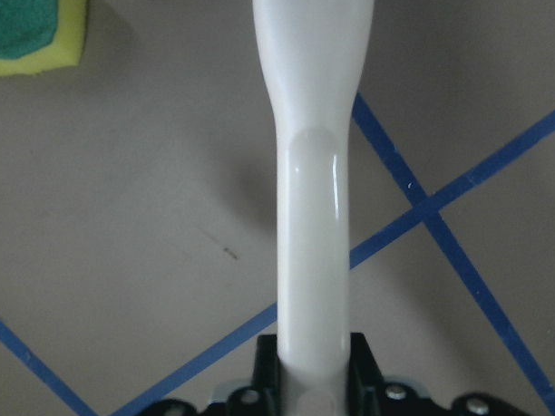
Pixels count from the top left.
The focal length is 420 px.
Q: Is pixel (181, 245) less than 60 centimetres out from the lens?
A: yes
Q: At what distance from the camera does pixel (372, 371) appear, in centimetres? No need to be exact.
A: Maybe 13 centimetres.
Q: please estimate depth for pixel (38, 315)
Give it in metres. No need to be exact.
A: 0.24 metres from the camera.
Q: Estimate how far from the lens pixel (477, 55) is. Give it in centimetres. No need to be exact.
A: 21 centimetres, roughly.
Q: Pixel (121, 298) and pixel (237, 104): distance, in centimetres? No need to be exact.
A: 13 centimetres
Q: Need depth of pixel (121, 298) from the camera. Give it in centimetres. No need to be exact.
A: Depth: 24 centimetres.
